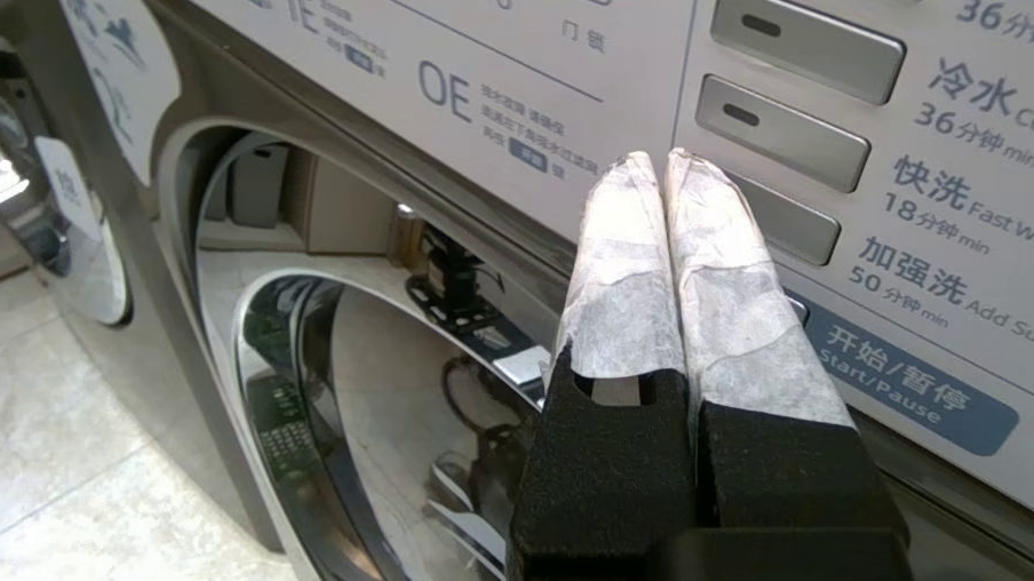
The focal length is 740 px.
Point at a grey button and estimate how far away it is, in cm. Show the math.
Location: (757, 122)
Edge pixels: (700, 96), (862, 169)
Size in pixels = sqrt((862 - 700)^2 + (169 - 96)^2) = 178 px
Actual size ≈ 3.4 cm
Distance from the camera = focal length * actual size / size in pixels = 740 * 3.4 / 178 = 14.1 cm
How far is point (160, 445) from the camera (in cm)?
103.4
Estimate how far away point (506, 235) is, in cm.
20.1
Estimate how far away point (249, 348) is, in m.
0.47
